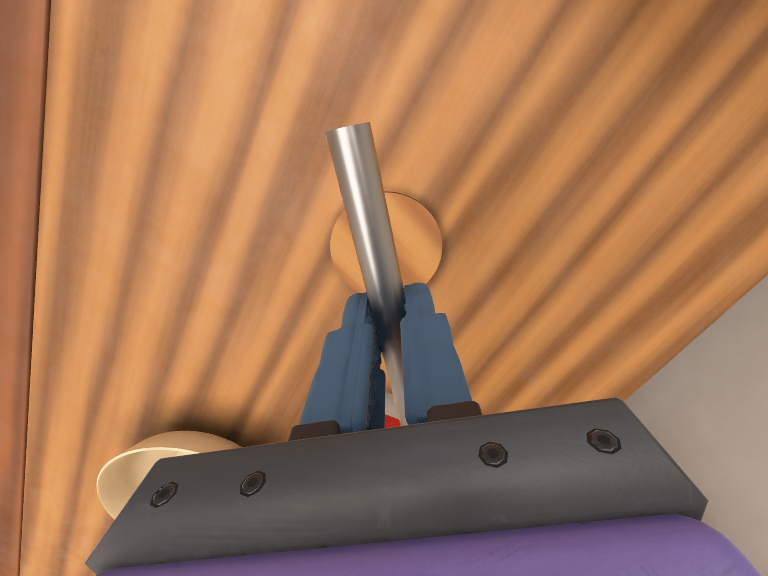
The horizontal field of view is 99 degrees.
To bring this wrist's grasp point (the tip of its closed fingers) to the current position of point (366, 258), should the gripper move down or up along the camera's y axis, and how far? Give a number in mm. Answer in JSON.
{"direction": "up", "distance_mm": 24}

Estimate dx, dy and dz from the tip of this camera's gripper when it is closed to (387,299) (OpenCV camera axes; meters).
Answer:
(-0.002, -0.008, -0.020)

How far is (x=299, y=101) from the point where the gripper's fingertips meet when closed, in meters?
0.19

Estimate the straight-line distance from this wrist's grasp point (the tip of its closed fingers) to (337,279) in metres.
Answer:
0.17

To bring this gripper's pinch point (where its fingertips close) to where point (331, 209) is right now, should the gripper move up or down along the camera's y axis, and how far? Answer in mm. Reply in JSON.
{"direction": "up", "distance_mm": 80}

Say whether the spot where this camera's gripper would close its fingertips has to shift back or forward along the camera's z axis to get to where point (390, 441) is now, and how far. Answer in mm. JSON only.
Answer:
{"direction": "back", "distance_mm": 91}

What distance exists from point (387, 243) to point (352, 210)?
1.8cm

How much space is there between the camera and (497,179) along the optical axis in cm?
27.2

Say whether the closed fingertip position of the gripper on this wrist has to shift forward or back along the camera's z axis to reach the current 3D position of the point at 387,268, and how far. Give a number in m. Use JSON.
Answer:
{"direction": "back", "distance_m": 0.025}

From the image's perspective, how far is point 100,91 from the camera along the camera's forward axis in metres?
0.25

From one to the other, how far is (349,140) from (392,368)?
9.6 centimetres

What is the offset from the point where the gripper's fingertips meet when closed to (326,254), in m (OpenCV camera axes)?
(-0.057, -0.043, 0.150)

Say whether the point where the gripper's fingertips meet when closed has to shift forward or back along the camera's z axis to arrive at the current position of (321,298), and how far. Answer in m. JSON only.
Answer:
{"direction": "forward", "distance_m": 0.170}

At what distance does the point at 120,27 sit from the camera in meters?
0.23

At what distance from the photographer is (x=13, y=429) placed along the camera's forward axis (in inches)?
16.09

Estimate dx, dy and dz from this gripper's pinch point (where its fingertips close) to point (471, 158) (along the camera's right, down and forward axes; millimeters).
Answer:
(67, -117, 112)

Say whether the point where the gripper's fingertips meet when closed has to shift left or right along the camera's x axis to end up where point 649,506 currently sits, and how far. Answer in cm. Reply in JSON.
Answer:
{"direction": "right", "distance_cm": 3.2}

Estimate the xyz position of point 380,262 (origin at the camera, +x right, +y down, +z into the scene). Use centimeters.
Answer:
(-0.1, -1.0, 12.6)

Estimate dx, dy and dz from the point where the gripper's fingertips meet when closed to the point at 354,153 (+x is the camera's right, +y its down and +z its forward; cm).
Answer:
(-1.4, -5.7, -4.4)
